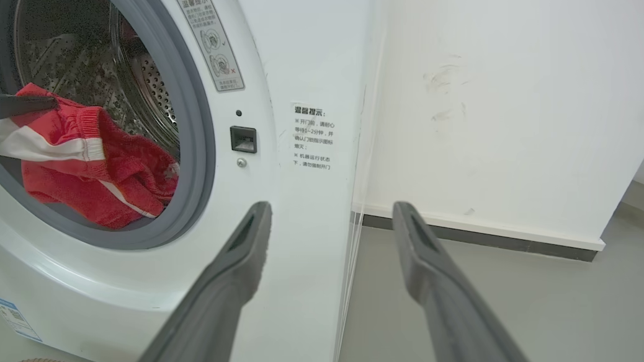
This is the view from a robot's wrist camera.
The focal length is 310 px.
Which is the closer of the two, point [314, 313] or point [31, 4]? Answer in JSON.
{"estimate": "point [314, 313]"}
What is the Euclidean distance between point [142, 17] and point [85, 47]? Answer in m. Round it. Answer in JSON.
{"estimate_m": 0.50}
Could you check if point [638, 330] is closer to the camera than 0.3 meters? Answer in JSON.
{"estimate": false}
